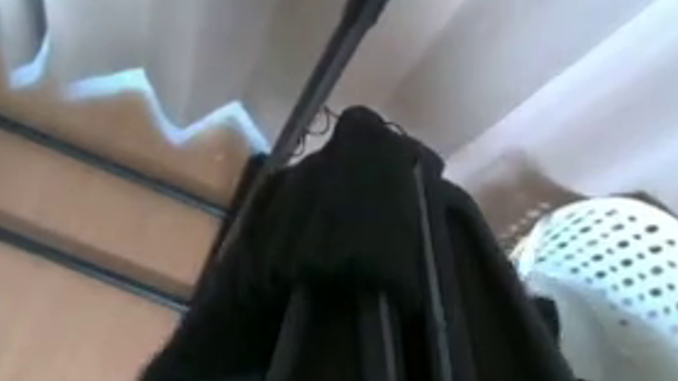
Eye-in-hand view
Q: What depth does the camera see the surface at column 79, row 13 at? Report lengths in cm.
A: 109.2 cm
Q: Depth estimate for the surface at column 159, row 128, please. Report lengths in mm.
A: 1331 mm
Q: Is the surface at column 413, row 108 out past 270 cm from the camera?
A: no
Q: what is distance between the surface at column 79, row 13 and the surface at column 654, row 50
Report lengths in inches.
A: 28.9 in
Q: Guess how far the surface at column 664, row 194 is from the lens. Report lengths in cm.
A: 110.5 cm
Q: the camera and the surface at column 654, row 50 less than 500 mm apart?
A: no
